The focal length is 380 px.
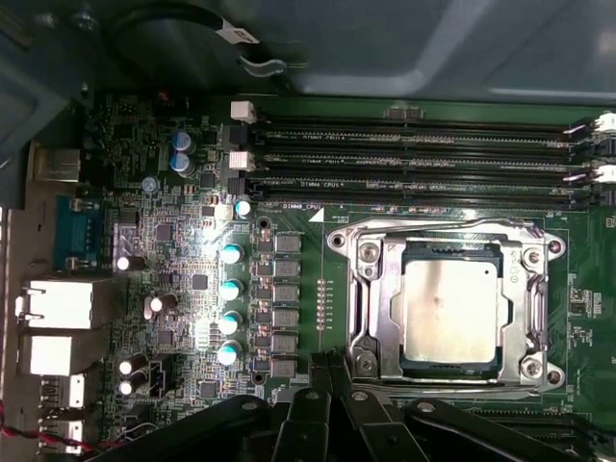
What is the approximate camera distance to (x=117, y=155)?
0.166 metres

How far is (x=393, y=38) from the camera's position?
0.419ft

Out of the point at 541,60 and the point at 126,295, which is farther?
the point at 126,295

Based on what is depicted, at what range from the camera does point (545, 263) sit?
0.159 metres

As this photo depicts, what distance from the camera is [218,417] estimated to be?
94 millimetres

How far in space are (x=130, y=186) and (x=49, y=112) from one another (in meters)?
0.052

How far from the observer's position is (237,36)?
0.125m

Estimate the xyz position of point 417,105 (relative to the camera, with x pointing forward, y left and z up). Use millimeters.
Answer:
(165, -48, 58)

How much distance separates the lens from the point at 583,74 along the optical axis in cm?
14.4

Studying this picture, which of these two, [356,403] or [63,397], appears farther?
[63,397]

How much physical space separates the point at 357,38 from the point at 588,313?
15.0 centimetres

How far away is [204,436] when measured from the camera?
0.086 meters

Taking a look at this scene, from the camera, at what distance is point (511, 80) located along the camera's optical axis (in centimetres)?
15.1

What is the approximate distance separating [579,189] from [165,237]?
0.178 m

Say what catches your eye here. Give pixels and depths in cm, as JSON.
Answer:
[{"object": "green motherboard", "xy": [184, 290], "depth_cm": 16.4}]

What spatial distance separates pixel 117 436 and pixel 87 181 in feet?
0.348

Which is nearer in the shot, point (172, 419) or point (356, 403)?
point (356, 403)

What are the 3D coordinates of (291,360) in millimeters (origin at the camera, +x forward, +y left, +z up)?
(157, 6, -50)
